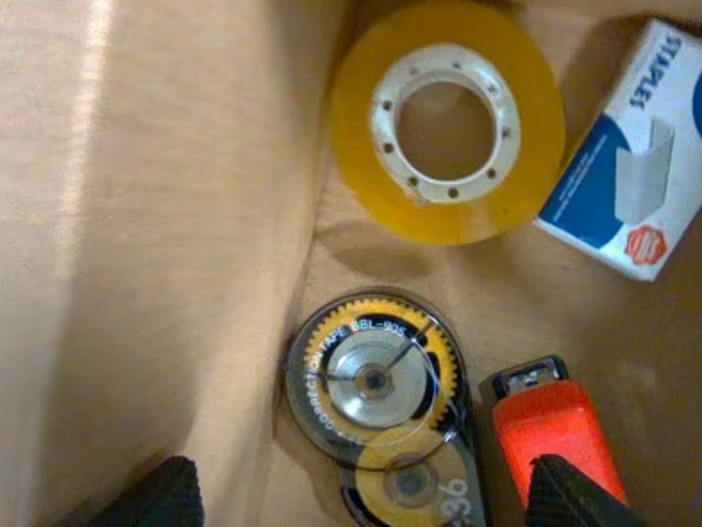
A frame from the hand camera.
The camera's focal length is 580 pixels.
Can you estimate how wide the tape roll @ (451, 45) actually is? About 2.1 inches across.
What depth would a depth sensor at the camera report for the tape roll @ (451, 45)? That's 5.3 inches.
